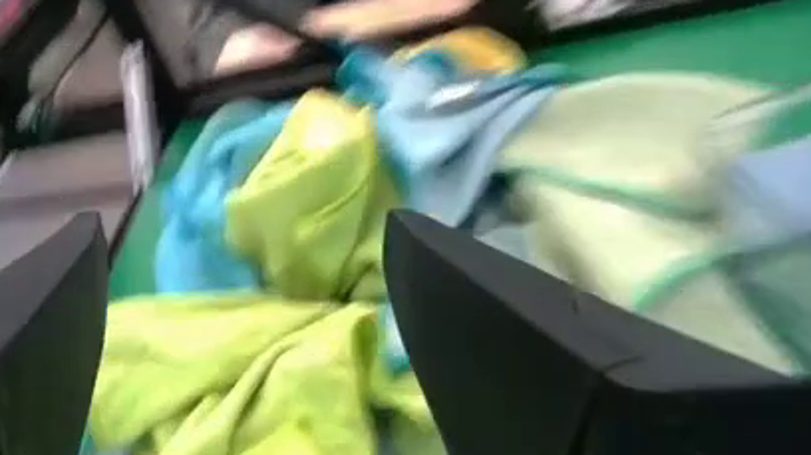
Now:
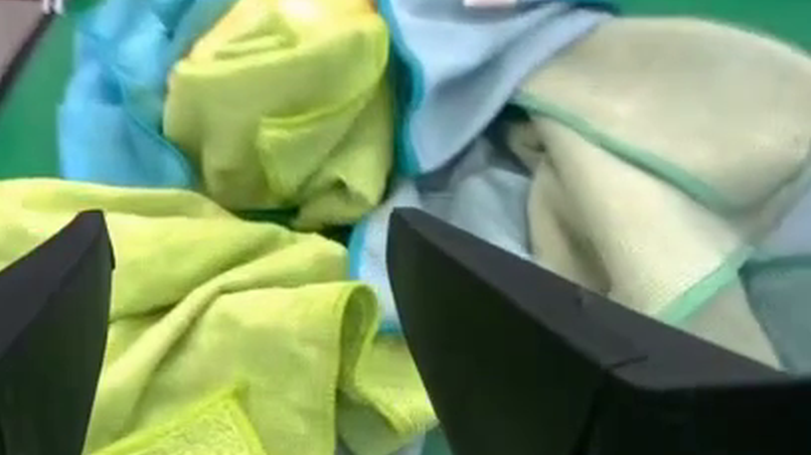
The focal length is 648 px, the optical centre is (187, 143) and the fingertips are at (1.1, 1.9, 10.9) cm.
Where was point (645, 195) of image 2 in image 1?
[614, 217]
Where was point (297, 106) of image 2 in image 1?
[316, 204]
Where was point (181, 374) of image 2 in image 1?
[257, 421]
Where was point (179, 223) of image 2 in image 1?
[248, 311]
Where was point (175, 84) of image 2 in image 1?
[228, 208]
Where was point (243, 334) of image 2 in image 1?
[301, 378]
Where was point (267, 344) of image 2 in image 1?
[318, 380]
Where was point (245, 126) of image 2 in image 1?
[284, 228]
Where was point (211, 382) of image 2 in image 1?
[279, 421]
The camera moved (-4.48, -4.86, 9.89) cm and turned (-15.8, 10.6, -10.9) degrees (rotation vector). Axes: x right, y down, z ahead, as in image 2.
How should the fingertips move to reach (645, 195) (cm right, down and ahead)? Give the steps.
Match in image 1: (614, 217)
Lens distortion: small
With the camera's turn undone = (614, 217) rotated by (15.8, -10.6, 10.9) degrees = (454, 100)
Disparity in x = 454 - 645 = -191 px
Pixels from centre = 454 - 187 = 267 px
Depth = (focal length * move right - pixels from centre * move ahead) / disparity = (648 * (-4.48) - 267 * 9.89) / (-191) = (-2903.04 - 2640.63) / (-191) = -5543.67 / (-191) = 29.0 cm
Right of the camera: about 20.7 cm
Down from the camera: about 2.4 cm
From the fingertips = (right, down, depth) - fingertips = (20.7, 2.4, 29.0) - (1.1, 1.9, 10.9) = (19.6, 0.5, 18.1) cm
Between the fingers? no
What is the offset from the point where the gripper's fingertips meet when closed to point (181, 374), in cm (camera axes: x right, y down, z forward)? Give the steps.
Match in image 1: (257, 421)
Lens distortion: small
With the camera's turn undone = (257, 421) rotated by (15.8, -10.6, 10.9) degrees = (102, 225)
Disparity in y = 225 - 374 = -149 px
Pixels from centre = 225 - 143 = 82 px
Depth = (focal length * move down - pixels from centre * move ahead) / disparity = (648 * (-4.86) - 82 * 9.89) / (-149) = (-3149.28 - 810.98) / (-149) = -3960.26 / (-149) = 26.6 cm
Right of the camera = (x - centre x) * depth / focal length = (181 - 187) * 26.6 / 648 = -0.2 cm
Down from the camera = (y - centre y) * depth / focal length = (374 - 143) * 26.6 / 648 = 9.5 cm
From the fingertips = (right, down, depth) - fingertips = (-0.2, 9.5, 26.6) - (1.1, 1.9, 10.9) = (-1.3, 7.6, 15.7) cm
Between the fingers? no
